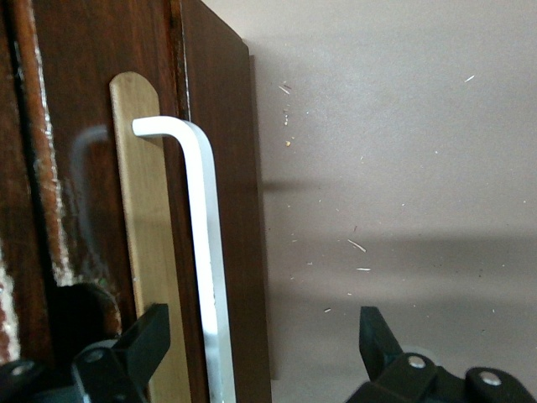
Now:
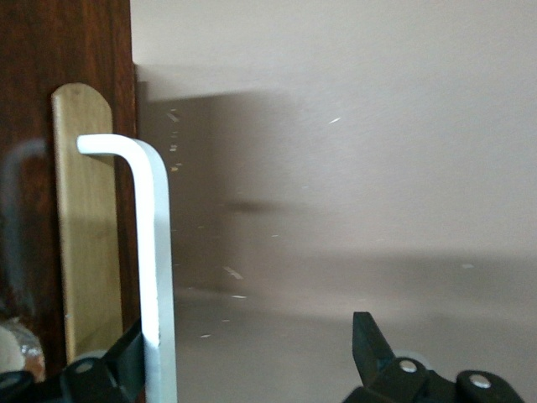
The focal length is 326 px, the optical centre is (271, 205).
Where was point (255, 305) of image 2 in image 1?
[380, 276]
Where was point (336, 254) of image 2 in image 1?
[472, 220]
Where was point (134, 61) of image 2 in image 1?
[238, 37]
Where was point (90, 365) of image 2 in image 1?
on the gripper
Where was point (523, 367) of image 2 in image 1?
out of view
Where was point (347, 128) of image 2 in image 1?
[484, 86]
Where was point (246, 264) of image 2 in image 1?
[369, 236]
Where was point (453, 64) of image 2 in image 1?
out of view
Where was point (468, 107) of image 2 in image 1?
out of view
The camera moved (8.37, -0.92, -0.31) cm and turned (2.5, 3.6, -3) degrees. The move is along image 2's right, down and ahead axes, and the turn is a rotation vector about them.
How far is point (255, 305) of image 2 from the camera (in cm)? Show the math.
Same point in image 1: (380, 276)
Lens distortion: small
Without the rotation = (380, 276) rotated by (-2.5, -3.6, 3) degrees = (355, 295)
Disparity in x = 355 − 255 = 100 px
Pixels from centre = 355 − 271 = 84 px
Depth = (focal length × move right − pixels from centre × move ahead) ÷ disparity = (326 × 8.37 − 84 × (-0.31)) ÷ 100 = (2728.62 − (-26.04)) ÷ 100 = 2754.66 ÷ 100 = 27.5 cm
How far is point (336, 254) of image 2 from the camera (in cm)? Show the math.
Same point in image 1: (472, 220)
Lens distortion: small
Without the rotation = (472, 220) rotated by (-2.5, -3.6, 3) degrees = (444, 243)
Disparity in x = 444 − 336 = 108 px
Pixels from centre = 444 − 271 = 173 px
Depth = (focal length × move right − pixels from centre × move ahead) ÷ disparity = (326 × 8.37 − 173 × (-0.31)) ÷ 108 = (2728.62 − (-53.63)) ÷ 108 = 2782.25 ÷ 108 = 25.8 cm
